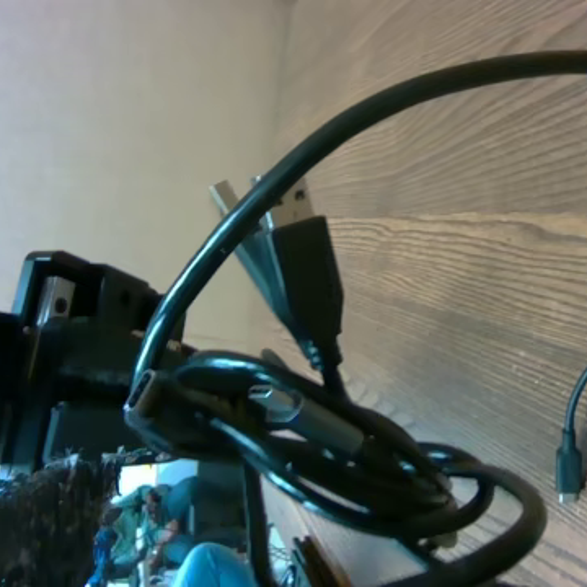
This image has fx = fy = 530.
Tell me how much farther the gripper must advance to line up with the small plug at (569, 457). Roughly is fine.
Close to 14 centimeters.
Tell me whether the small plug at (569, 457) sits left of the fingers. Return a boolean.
false
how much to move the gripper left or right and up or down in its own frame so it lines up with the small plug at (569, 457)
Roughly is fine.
You'd move 10 centimeters right and 12 centimeters down.
